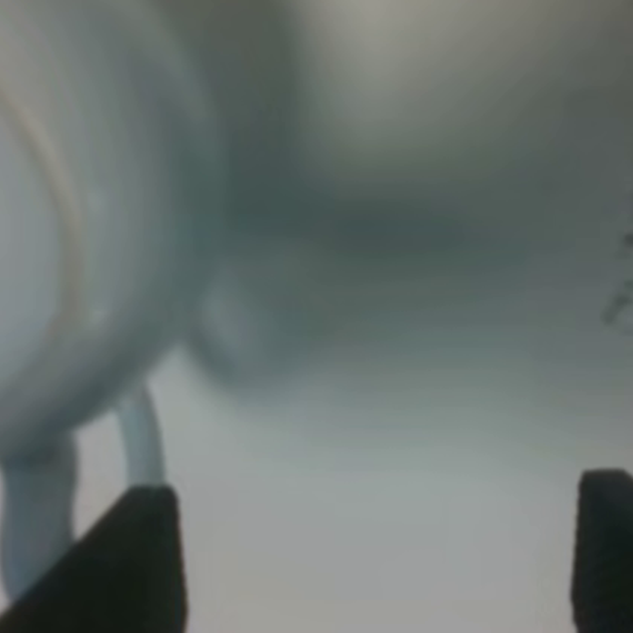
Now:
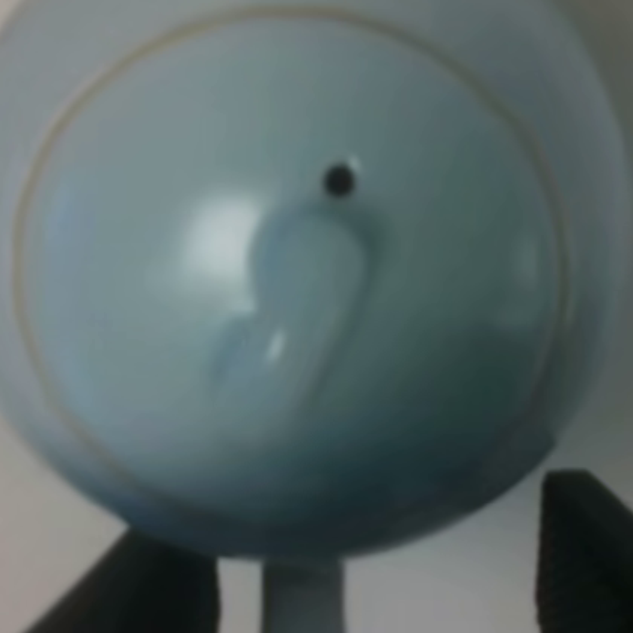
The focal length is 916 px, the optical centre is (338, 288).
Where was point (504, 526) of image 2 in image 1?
[285, 500]
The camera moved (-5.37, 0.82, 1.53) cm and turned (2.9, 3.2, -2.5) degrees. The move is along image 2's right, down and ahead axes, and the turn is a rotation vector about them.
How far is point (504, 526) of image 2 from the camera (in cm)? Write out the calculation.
In image 1: (285, 500)
Lens distortion: small
With the camera's turn undone = (285, 500) rotated by (-2.9, -3.2, 2.5) degrees = (222, 547)
Parallax in x = 222 - 504 = -282 px
Pixels from centre = 222 - 338 = -116 px
Depth = (focal length · move right - pixels from centre · move ahead) / parallax = (916 · (-5.37) - (-116) · 1.53) / (-282) = (-4918.92 - (-177.48)) / (-282) = -4741.44 / (-282) = 16.8 cm
